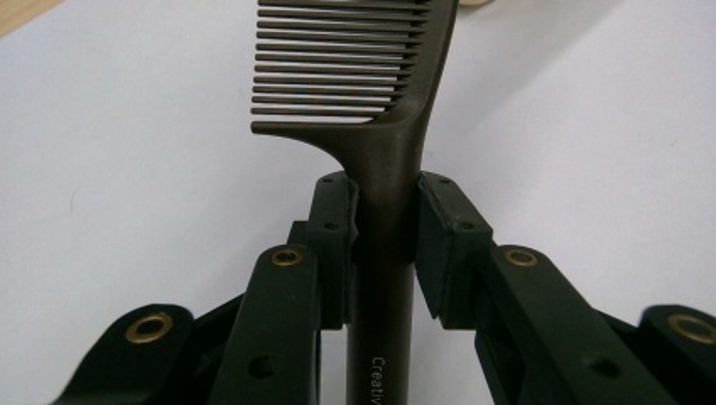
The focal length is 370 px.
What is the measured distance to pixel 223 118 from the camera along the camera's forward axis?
0.188 metres

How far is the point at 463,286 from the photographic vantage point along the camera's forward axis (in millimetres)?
81

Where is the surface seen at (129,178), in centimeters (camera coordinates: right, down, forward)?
(-11.4, -1.2, 18.1)

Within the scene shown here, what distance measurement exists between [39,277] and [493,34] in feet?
0.828

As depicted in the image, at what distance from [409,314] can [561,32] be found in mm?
175

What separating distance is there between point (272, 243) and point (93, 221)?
0.089 m

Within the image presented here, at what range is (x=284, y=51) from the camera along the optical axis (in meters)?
0.092

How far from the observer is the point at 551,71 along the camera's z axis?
0.183m

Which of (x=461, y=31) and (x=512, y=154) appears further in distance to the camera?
(x=461, y=31)

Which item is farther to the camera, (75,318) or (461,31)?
(461,31)

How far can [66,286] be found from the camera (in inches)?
6.48

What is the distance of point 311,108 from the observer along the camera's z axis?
9.6cm

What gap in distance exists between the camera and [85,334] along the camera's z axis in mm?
157

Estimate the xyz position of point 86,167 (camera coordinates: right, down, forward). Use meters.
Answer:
(-0.138, -0.018, 0.185)

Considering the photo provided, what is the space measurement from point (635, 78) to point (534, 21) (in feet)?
0.190

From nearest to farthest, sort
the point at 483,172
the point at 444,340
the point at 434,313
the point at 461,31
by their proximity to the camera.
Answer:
the point at 434,313 < the point at 444,340 < the point at 483,172 < the point at 461,31

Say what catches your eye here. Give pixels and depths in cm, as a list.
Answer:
- comb (384,169): 9.6 cm

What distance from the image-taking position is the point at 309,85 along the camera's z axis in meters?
0.094
